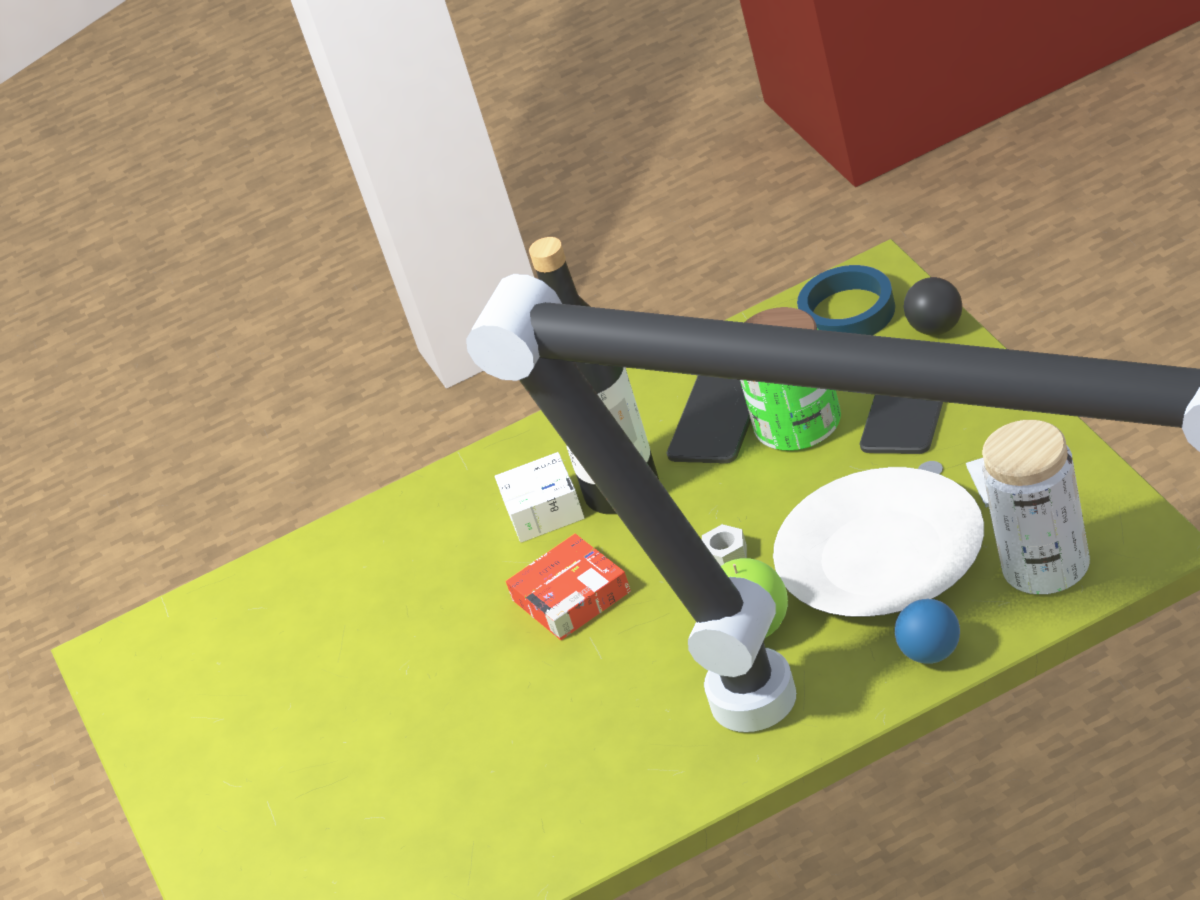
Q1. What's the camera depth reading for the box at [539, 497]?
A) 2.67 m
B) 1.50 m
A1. A) 2.67 m

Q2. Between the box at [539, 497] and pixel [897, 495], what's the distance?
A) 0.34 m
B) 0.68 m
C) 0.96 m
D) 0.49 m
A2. A) 0.34 m

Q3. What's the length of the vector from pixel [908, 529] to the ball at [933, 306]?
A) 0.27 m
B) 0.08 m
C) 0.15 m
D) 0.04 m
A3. A) 0.27 m

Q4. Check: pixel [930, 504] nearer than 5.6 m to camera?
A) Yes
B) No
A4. A) Yes

